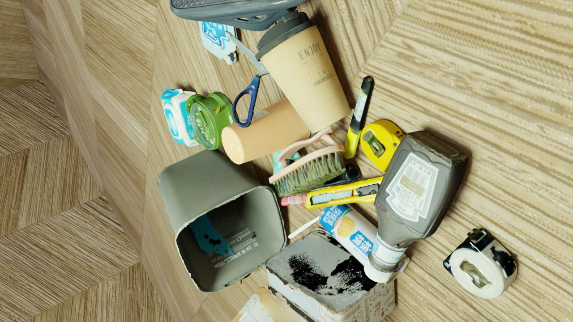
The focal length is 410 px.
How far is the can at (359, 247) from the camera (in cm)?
59.7
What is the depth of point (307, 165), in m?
0.566
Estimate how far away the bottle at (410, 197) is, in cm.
48.5
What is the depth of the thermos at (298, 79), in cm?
53.5
